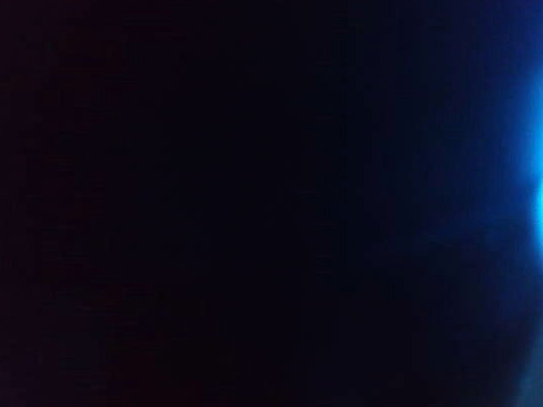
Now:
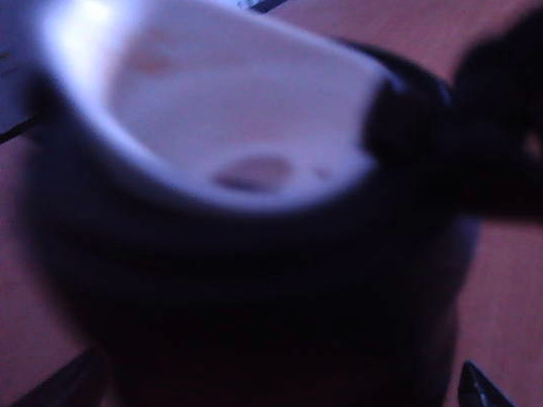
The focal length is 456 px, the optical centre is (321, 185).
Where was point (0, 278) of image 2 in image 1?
out of view
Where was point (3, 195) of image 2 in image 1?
out of view
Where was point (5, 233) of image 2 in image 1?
out of view
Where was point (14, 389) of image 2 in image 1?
out of view
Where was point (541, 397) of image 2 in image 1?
out of view
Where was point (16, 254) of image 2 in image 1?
out of view
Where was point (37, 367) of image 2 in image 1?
out of view
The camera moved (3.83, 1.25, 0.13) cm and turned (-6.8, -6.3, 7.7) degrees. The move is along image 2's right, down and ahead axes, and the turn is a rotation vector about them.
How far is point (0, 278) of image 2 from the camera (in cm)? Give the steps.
In image 1: out of view, so can't triangulate
Depth ≈ 31.6 cm
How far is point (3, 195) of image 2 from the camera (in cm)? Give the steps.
In image 1: out of view, so can't triangulate
Depth ≈ 39.4 cm
